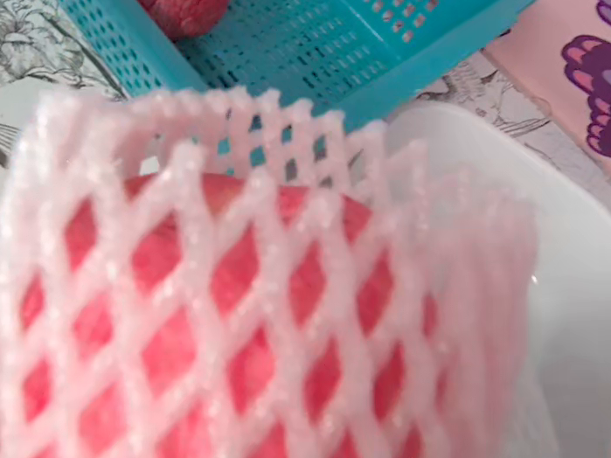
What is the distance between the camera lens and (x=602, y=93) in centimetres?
47.9

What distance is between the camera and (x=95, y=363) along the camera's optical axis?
6.3cm

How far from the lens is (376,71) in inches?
17.28

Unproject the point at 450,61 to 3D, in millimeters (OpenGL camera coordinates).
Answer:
(72, 82, -317)

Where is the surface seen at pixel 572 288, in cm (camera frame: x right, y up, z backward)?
(15.2, -3.1, -37.5)

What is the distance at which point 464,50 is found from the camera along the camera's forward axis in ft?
1.065

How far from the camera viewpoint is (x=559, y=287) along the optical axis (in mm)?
383

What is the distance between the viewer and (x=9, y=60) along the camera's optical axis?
13.34 inches

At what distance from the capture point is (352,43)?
1.457ft

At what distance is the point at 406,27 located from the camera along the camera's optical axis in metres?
0.436

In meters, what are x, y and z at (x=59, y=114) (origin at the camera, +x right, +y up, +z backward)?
(-0.028, 0.012, -0.062)

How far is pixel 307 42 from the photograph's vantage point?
1.401 feet
